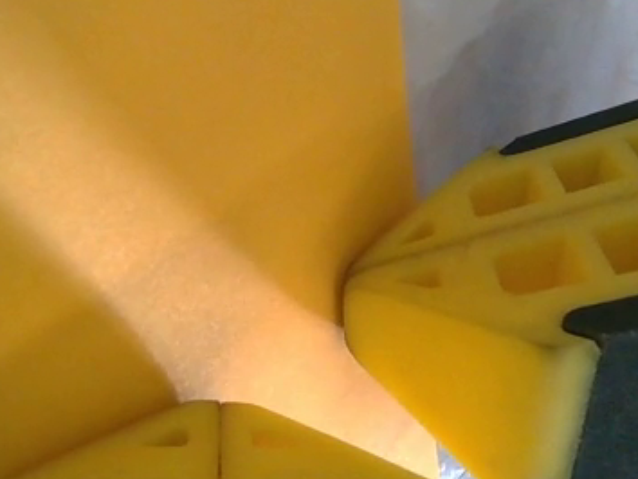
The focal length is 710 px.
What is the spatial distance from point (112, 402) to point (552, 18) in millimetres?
128

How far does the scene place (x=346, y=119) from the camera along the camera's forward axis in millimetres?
106

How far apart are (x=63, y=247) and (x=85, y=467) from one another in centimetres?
2.3

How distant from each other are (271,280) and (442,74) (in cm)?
5.1

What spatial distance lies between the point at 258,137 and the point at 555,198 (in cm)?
4.6

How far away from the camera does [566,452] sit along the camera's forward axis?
9.5 cm

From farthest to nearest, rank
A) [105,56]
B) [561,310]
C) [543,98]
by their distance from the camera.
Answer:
[543,98] > [561,310] > [105,56]

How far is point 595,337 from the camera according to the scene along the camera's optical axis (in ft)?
0.28

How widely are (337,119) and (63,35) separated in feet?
0.16

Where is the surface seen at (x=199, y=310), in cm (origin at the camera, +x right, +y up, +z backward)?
(-1.5, -0.9, -9.1)

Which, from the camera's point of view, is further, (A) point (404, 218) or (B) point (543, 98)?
(B) point (543, 98)

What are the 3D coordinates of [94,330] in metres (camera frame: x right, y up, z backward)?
(-0.025, -0.010, -0.077)

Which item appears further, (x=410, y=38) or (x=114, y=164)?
(x=410, y=38)

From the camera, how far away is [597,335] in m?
0.09

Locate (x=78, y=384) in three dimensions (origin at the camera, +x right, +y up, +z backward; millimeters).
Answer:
(-27, -16, -77)

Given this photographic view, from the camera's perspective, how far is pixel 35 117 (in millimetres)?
64

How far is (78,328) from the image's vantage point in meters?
0.07

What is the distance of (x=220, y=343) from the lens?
0.10 m

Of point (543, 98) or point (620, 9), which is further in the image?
point (620, 9)

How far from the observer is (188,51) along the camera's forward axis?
7.7cm

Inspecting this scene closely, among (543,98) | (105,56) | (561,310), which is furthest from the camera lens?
(543,98)

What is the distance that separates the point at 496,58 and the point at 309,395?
7.5cm

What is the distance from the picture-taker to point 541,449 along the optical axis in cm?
9.5
